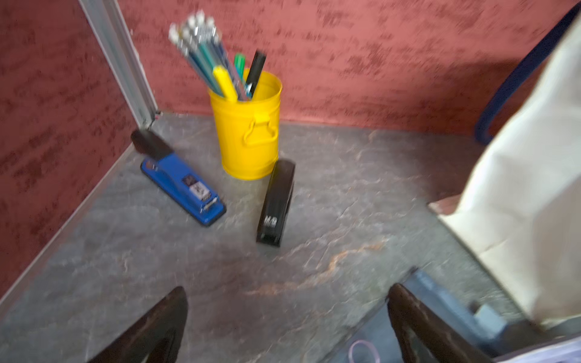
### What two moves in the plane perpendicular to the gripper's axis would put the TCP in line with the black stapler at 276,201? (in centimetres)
1.3 left and 4.0 down

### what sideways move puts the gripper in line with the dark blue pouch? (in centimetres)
16.7 right

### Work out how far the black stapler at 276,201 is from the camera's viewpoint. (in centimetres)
23.7

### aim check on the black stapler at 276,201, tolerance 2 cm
no

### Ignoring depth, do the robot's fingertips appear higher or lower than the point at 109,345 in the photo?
higher

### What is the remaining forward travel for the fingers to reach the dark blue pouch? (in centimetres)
7.5

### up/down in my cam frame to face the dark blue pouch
down

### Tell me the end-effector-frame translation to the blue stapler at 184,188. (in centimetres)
12.0 left, 2.7 down and 14.4 forward

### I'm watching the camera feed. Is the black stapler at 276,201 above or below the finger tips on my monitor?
above

